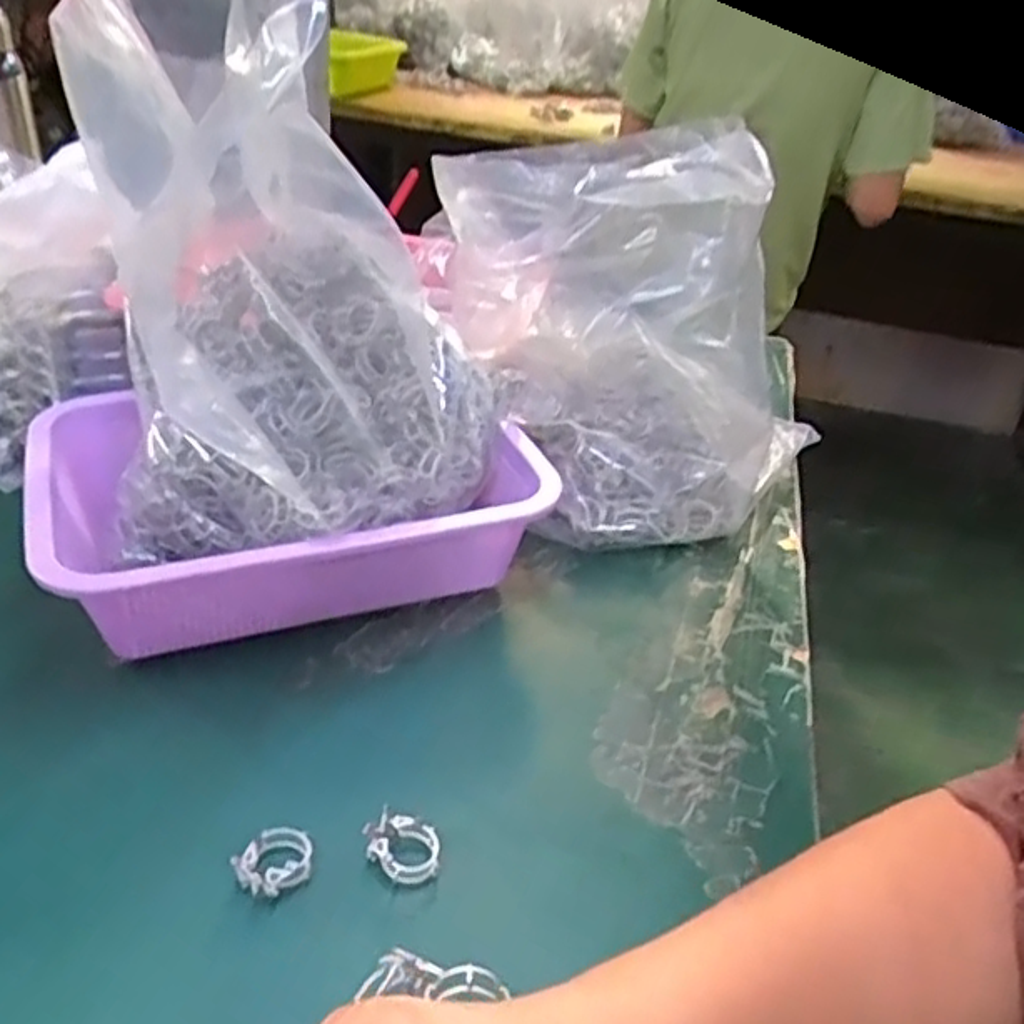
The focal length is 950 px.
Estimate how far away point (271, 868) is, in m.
0.382
